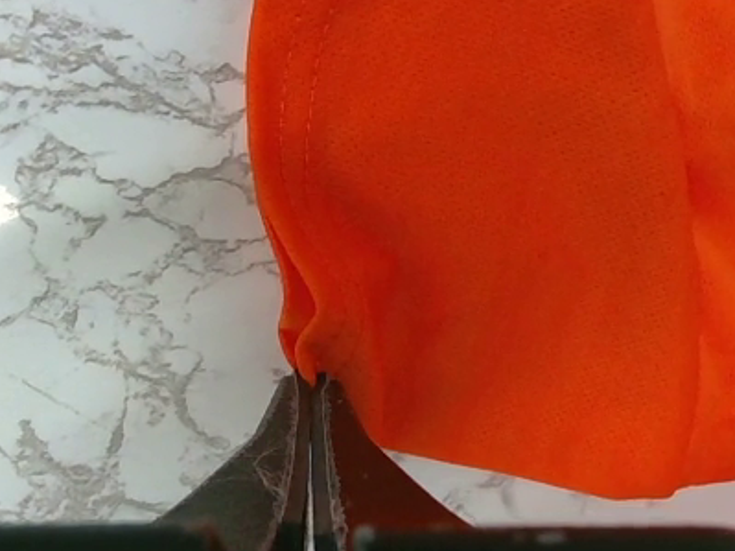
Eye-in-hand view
Question: Calculate the distance from the surface at 37,257 to the surface at 686,30. I need it in centimetres.
Answer: 14.7 centimeters

Question: Is the surface at 630,58 more distant from the camera than 30 centimeters? True or false?
Answer: false

Question: how far is it the surface at 227,505 to the surface at 645,292
I need it in centimetres.
Answer: 13.1 centimeters

Question: Any idea how far the surface at 218,115 is from the surface at 630,58, in centimetres?
Answer: 9.0 centimeters

